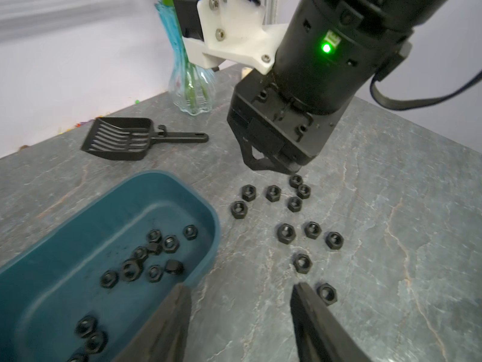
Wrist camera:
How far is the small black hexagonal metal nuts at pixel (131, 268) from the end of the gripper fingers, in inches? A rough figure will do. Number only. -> 9
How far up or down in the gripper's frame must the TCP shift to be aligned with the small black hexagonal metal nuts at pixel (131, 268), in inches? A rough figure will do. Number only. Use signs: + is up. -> -5
